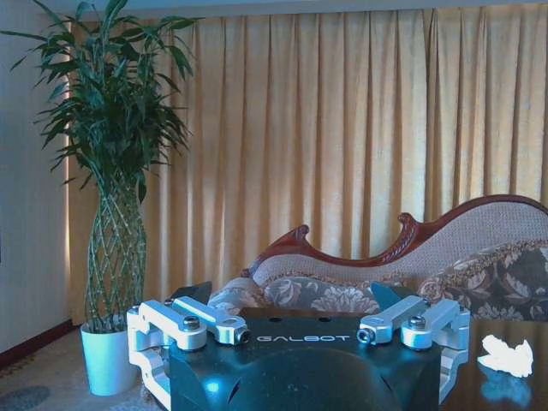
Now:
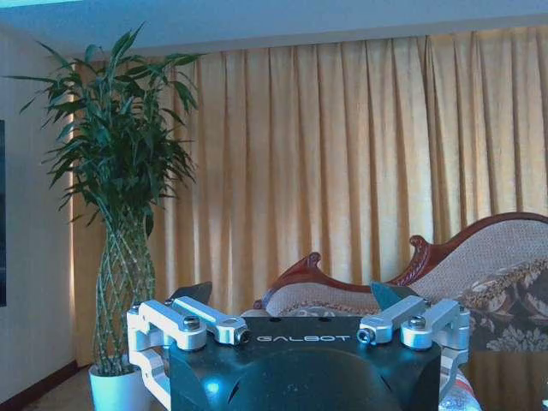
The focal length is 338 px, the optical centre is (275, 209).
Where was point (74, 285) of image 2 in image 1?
[70, 248]
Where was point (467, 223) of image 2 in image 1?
[458, 204]
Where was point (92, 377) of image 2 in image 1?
[84, 333]
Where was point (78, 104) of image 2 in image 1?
[71, 64]
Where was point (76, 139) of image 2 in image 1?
[69, 101]
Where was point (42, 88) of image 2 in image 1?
[33, 46]
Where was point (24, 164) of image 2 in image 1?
[19, 125]
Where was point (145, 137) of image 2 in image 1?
[138, 102]
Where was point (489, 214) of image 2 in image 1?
[480, 195]
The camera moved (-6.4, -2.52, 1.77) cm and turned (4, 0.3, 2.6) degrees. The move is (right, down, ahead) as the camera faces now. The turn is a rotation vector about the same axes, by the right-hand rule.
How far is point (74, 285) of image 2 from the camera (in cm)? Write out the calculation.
In image 1: (70, 248)
Lens distortion: small
Corrected for the turn = (70, 248) rotated by (-4, -0.3, -2.6) degrees = (68, 282)
Parallax in x = 68 − 74 = -6 px, too small to triangulate
Depth ≈ 252.1 cm
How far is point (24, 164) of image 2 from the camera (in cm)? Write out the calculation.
In image 1: (19, 125)
Lens distortion: small
Corrected for the turn = (19, 125) rotated by (-4, -0.3, -2.6) degrees = (17, 161)
Parallax in x = 17 − 24 = -7 px, too small to triangulate
Depth ≈ 215.3 cm
